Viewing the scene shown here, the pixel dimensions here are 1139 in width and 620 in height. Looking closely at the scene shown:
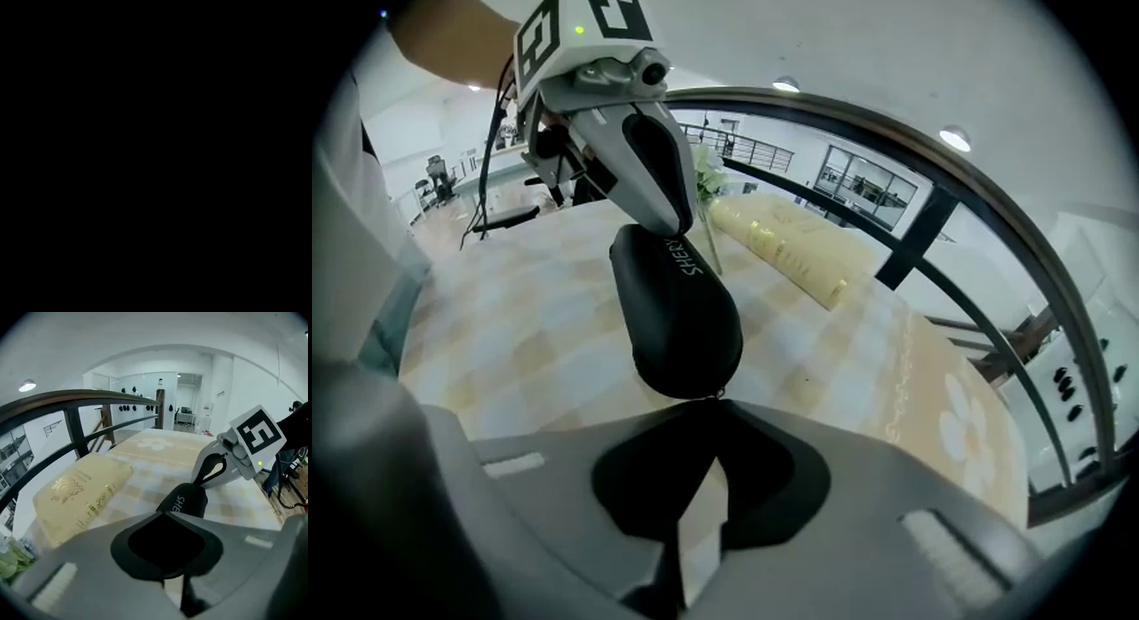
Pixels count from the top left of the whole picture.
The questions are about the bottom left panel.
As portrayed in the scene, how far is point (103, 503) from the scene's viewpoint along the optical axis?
0.154 meters

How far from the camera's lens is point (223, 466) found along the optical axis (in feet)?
0.489

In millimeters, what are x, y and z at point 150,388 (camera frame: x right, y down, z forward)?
(-177, -2924, 2847)

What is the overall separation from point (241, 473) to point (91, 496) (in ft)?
0.884

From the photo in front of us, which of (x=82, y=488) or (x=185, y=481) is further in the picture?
(x=185, y=481)

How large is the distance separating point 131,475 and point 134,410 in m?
4.048

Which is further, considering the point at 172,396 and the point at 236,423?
the point at 172,396

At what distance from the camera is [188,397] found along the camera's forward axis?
12.805 ft

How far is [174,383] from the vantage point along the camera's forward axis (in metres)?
2.538

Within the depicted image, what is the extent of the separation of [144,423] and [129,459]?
3743 mm

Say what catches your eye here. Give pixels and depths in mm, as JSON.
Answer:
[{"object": "case", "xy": [185, 500], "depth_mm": 133}]

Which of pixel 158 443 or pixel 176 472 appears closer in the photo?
pixel 176 472

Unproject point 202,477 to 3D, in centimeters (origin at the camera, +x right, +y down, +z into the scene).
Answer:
(11.0, 2.5, 18.9)

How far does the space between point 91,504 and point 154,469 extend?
0.189m

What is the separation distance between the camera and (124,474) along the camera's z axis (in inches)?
8.23

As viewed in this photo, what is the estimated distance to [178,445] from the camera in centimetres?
44.3

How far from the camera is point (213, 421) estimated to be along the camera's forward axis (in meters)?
1.927

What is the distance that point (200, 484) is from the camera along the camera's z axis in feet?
0.579
